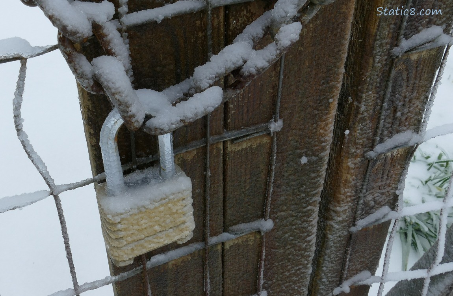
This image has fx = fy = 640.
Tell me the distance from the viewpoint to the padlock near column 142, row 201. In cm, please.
Approx. 29.5 cm

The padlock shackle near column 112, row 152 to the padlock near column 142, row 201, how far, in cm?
Approx. 2.7 cm

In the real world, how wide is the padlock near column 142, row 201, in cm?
Approx. 4.4 cm

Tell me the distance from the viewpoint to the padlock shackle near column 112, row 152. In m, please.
Approx. 0.288 m

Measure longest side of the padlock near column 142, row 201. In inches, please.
Approx. 2.7 in

